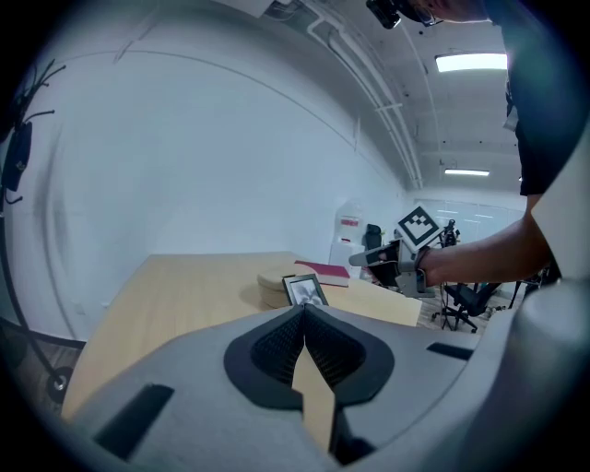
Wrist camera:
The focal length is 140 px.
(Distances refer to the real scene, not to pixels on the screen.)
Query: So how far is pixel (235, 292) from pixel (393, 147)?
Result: 400.9 cm.
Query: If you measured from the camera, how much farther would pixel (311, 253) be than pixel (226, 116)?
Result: 67.3 cm.
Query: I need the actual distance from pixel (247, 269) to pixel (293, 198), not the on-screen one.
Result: 72.6 cm.
